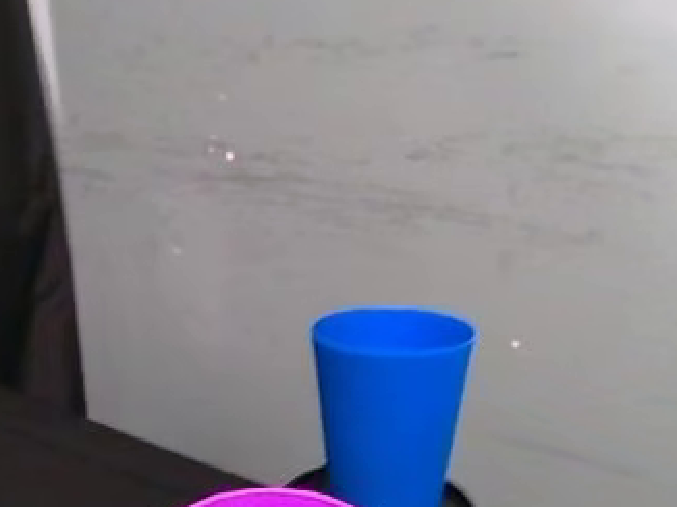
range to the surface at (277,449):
921 mm.
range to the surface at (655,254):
658 mm.
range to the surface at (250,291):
897 mm.
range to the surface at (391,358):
296 mm.
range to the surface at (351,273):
817 mm.
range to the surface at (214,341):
945 mm.
